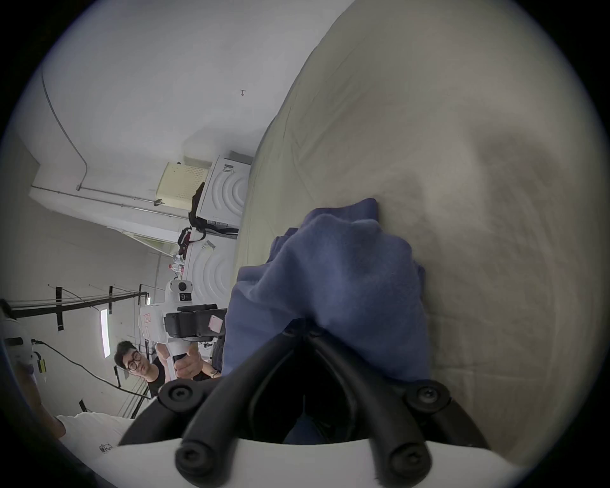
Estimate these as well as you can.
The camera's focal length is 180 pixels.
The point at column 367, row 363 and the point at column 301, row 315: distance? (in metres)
0.045 m.
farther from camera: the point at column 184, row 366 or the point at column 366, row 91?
The point at column 184, row 366.
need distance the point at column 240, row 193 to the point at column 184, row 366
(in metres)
1.280 m.
